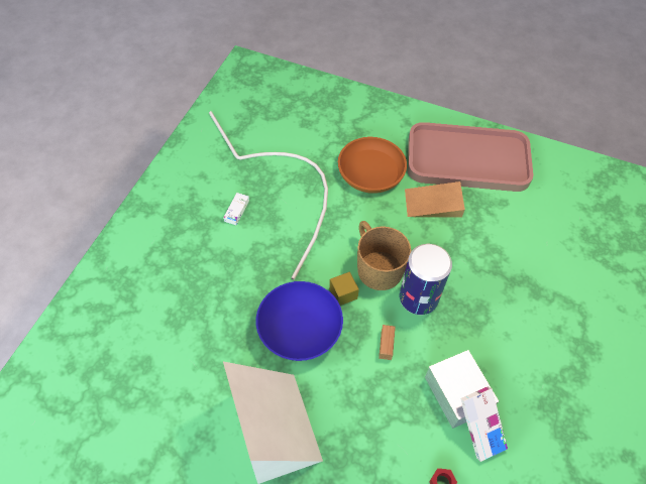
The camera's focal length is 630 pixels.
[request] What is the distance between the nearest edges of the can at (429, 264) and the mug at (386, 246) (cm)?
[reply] 0.5 centimeters
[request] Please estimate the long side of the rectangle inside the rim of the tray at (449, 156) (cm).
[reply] 21.8 centimeters
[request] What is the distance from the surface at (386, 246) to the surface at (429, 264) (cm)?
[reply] 14.9 centimeters
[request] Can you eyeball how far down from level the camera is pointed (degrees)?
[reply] 57°
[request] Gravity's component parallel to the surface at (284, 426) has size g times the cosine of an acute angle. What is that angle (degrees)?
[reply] 36°
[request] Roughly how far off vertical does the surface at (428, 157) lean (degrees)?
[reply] 90°
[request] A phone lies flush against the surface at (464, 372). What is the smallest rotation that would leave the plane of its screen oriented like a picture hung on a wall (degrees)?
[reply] 90°
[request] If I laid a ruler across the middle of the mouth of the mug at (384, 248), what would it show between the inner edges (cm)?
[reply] 8.1 centimeters
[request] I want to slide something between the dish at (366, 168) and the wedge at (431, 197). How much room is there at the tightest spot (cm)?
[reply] 1.7 centimeters
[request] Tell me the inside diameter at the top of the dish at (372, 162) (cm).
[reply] 12.0 centimeters
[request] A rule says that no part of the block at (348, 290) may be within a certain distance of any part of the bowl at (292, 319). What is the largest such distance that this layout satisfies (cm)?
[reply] 0.5 centimeters
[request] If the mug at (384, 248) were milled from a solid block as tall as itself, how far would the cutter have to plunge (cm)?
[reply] 7.0 centimeters
